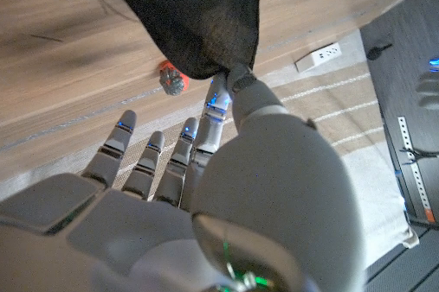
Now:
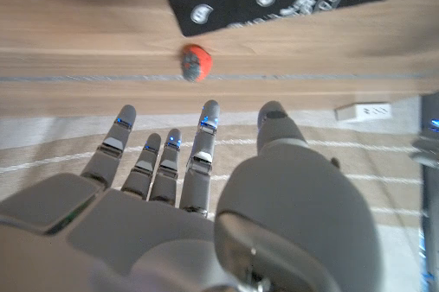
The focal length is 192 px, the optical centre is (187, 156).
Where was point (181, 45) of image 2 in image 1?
[156, 64]
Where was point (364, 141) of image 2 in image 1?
[325, 82]
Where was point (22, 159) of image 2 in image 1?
hidden
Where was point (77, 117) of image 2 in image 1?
[55, 160]
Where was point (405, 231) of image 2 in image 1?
[375, 146]
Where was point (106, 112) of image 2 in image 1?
[85, 145]
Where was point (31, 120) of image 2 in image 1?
[6, 183]
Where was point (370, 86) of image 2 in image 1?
[321, 35]
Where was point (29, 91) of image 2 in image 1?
[1, 159]
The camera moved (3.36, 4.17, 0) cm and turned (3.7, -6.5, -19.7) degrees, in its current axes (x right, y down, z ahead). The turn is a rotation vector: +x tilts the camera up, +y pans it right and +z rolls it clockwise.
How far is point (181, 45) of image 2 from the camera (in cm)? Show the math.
Same point in image 1: (156, 64)
Lens distortion: small, but non-square pixels can throw off triangulation
Depth: about 26.1 cm
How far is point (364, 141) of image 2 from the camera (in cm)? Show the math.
Same point in image 1: (325, 82)
Lens distortion: small, but non-square pixels can throw off triangulation
Depth: about 70.9 cm
